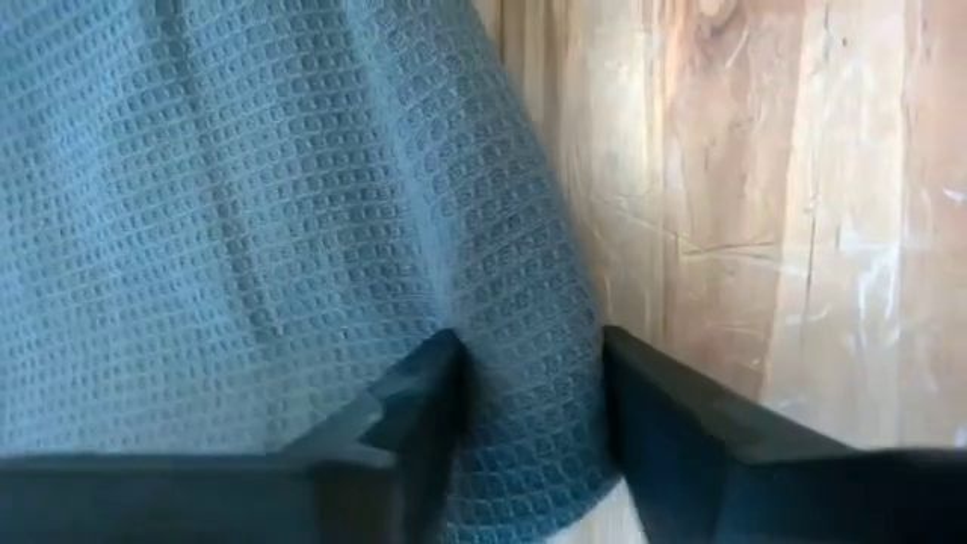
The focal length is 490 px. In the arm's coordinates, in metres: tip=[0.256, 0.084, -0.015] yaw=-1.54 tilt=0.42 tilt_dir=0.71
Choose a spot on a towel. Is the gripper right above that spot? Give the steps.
Towel: pixel (304, 227)
Going straight down, the gripper lands at: (530, 357)
Offset right in the image ≈ -0.059 m
Offset up in the image ≈ 0.030 m
Image right, in the arm's axes = (cos(yaw), sin(yaw)) = (cos(-1.54), sin(-1.54)) = (0.031, -1.000)
Image up, in the arm's axes = (-sin(yaw), cos(yaw)) = (1.000, 0.031)
Move = offset right × image right + offset up × image up = -0.059 × (0.031, -1.000) + 0.030 × (1.000, 0.031) = (0.028, 0.060) m
New position = tip + move = (0.256, 0.084) + (0.028, 0.060) = (0.284, 0.144) m
Length of the move = √(0.028² + 0.060²) = 0.066 m
Lined up (within 0.02 m)? 0.066 ≥ 0.02, so no
